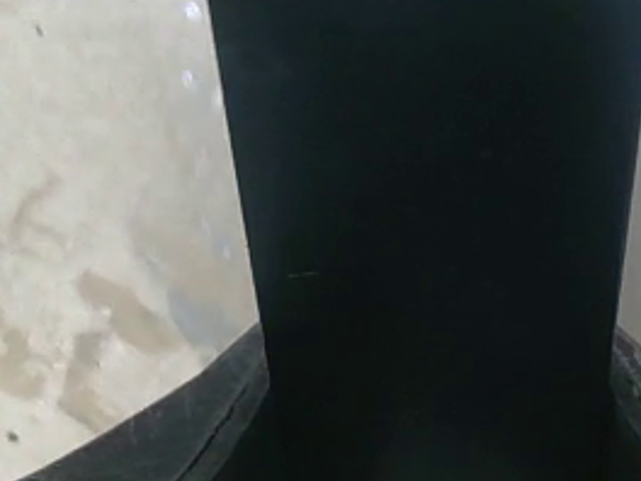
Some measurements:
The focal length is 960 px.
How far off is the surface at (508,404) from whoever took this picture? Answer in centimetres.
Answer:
~10.5 cm
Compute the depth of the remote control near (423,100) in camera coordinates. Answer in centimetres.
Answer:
~8.6 cm
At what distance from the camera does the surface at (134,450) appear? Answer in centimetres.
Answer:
~9.2 cm
